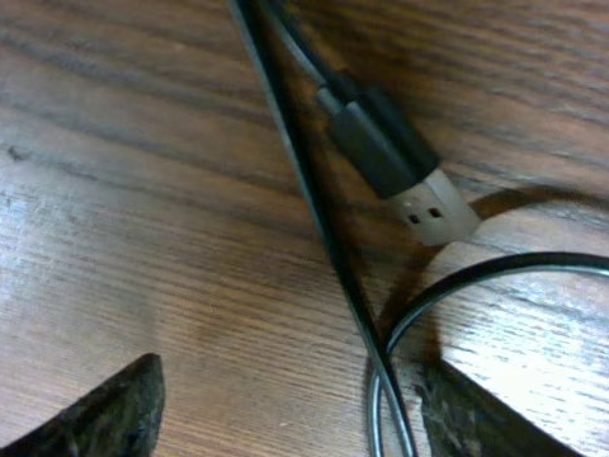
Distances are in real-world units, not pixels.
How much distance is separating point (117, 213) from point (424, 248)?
0.221 ft

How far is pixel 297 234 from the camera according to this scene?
0.09 m

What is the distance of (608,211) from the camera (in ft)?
0.26

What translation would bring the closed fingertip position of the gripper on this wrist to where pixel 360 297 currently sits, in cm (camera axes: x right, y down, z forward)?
(1.4, -1.9, -0.5)

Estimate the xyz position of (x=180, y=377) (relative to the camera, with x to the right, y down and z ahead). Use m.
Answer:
(-0.032, 0.039, 0.107)

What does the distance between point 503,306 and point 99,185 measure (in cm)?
9.1

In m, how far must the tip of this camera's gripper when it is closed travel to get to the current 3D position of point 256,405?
0.02

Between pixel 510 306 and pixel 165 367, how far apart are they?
84 mm

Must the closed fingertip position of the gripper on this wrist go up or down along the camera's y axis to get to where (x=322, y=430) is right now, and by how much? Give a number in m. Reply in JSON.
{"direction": "down", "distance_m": 0.018}

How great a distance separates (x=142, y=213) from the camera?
0.09m

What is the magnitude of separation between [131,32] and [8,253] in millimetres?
63

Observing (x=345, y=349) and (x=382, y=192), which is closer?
(x=382, y=192)

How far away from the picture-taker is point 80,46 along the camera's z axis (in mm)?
79

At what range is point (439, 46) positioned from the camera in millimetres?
72

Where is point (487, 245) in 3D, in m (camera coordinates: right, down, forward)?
(0.037, 0.003, 0.084)

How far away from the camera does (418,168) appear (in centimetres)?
7.1

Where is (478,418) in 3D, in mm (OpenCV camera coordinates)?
(29, 31, 68)

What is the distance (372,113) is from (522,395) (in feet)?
0.24

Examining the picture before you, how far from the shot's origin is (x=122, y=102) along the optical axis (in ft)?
0.27

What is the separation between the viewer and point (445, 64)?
73 mm

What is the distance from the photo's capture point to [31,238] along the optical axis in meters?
0.10

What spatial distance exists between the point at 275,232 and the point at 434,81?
1.68 inches

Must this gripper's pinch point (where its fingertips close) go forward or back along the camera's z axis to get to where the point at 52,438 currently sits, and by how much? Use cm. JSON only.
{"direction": "back", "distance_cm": 3.8}
